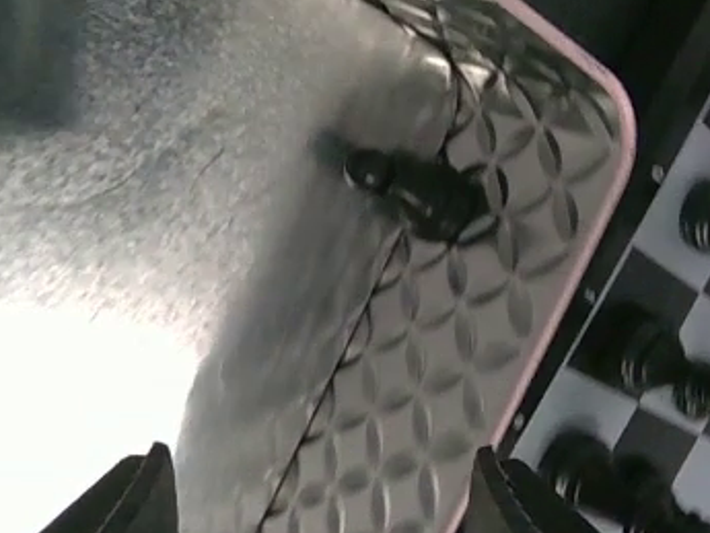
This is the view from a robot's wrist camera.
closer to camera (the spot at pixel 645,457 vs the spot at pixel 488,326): spot at pixel 488,326
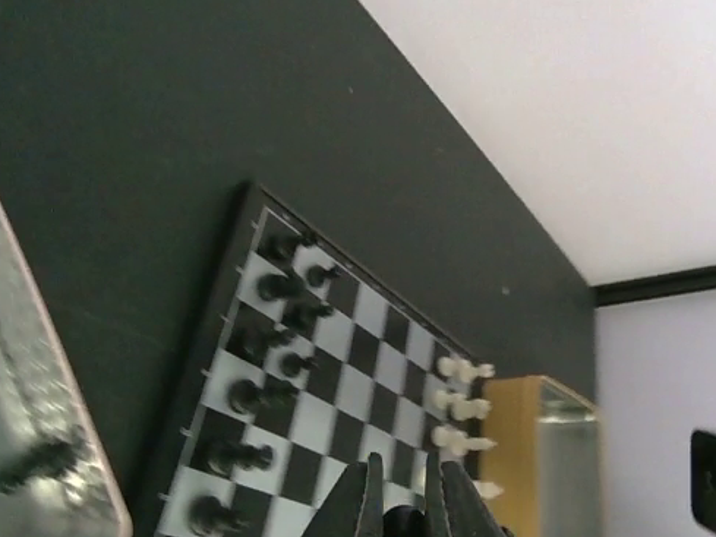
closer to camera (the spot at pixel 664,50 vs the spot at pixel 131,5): spot at pixel 131,5
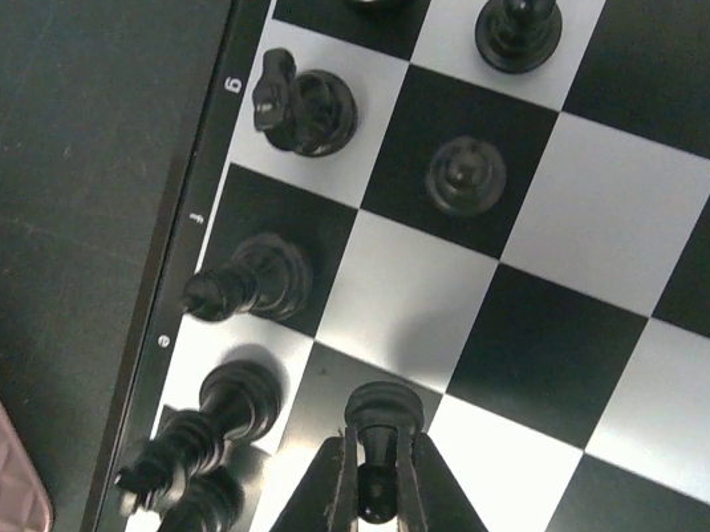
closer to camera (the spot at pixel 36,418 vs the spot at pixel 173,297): spot at pixel 173,297
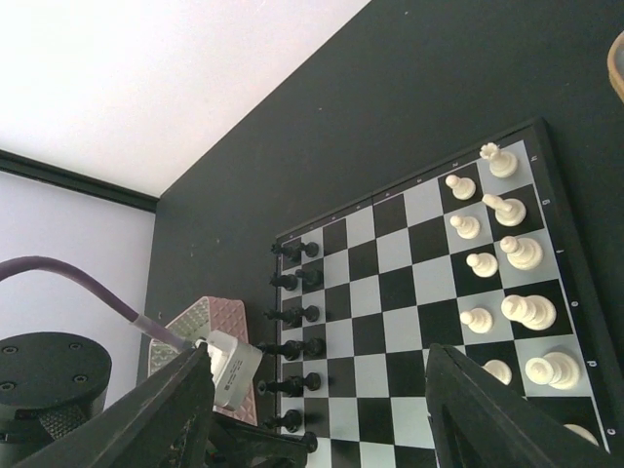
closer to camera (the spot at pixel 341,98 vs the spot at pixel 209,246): spot at pixel 341,98
